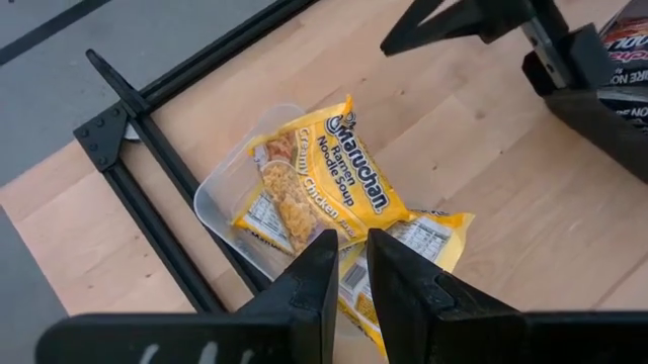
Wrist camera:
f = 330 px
Is the target, the black frame rail, left or right of where the fingers are? Going by the photo, left.
What distance along the pointing axis separates the jaws from the yellow Maruchan packet at column 331, row 192 (millimetres)? A rough figure will do. The yellow Maruchan packet at column 331, row 192: 179 mm.
Give the horizontal offset in the image from the fingertips to the yellow Maruchan packet at column 331, row 192. I need it in millimetres. A rough figure will do. Roughly 6 mm left.
How much approach distance remains between the fingertips and the black frame rail (millimetres)? A rough figure will do. Roughly 265 mm ahead of the tips.
